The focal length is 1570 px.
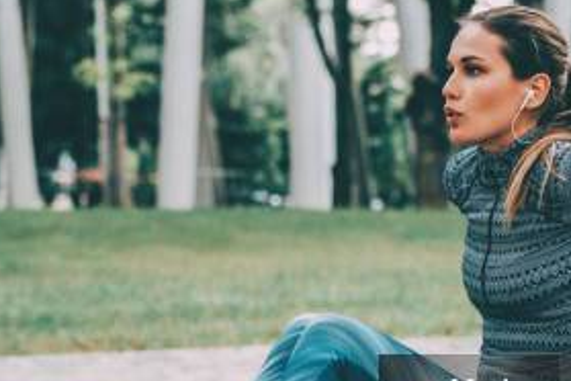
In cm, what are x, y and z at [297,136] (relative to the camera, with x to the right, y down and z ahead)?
(29, -130, 3788)

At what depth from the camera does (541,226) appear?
3.85 m

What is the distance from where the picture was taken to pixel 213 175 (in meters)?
46.9

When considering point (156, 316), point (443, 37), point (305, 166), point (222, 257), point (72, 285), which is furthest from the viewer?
point (305, 166)

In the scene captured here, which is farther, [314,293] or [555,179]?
[314,293]

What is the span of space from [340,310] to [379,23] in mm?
33270

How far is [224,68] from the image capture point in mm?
50267

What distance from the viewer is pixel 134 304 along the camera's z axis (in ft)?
47.5

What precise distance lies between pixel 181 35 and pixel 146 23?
9819 millimetres

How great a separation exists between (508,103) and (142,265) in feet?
50.3

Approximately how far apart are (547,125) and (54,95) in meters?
43.7

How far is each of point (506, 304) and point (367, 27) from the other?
42173mm

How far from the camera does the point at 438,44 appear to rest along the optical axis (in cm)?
2493

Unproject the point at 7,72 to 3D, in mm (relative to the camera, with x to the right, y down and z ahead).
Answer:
(-6538, -2760, 37003)

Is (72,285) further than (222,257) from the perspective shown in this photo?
No

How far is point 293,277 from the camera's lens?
17195mm

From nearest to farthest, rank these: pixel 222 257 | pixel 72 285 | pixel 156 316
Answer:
pixel 156 316 → pixel 72 285 → pixel 222 257

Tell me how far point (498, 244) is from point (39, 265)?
50.1 feet

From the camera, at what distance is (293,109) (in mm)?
37604

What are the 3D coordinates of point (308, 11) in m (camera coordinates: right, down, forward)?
(0.43, -3.46, 30.66)

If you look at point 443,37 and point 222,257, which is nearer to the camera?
point 222,257

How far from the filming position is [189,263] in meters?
19.5

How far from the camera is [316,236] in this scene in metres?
22.8
